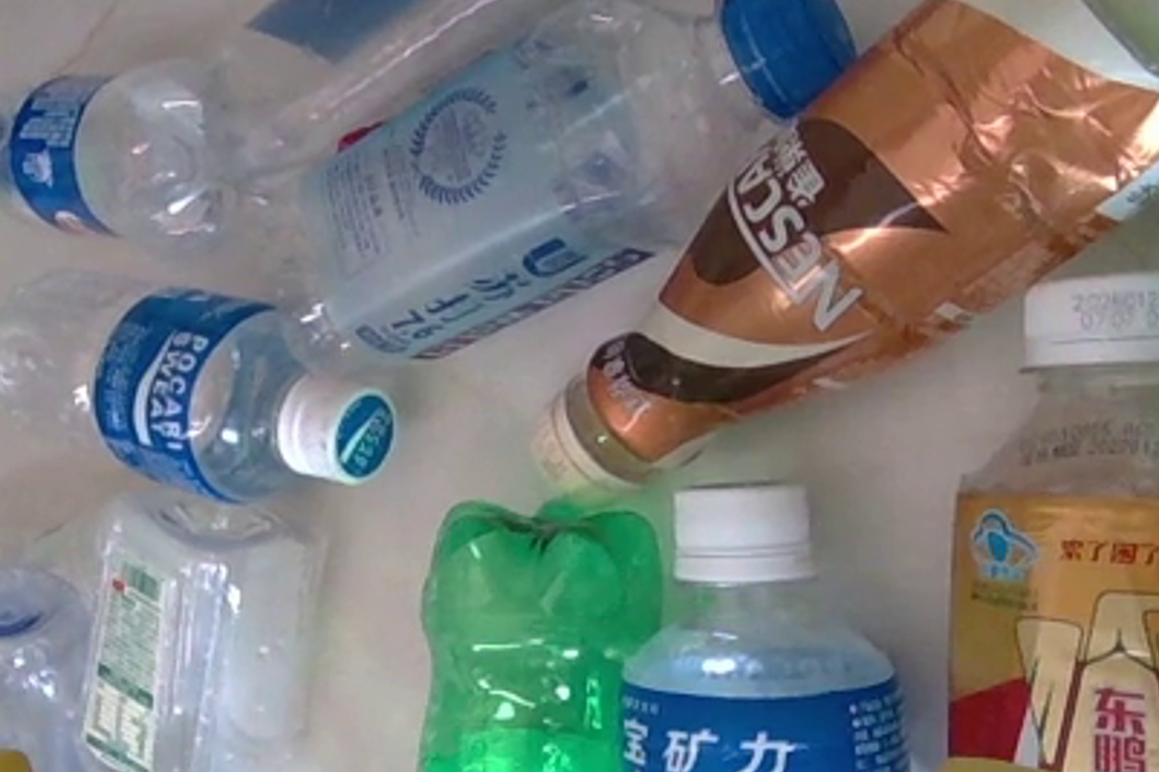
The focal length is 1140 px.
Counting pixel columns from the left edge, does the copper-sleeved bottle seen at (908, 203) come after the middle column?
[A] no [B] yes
B
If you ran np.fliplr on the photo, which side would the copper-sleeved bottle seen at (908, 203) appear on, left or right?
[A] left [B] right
A
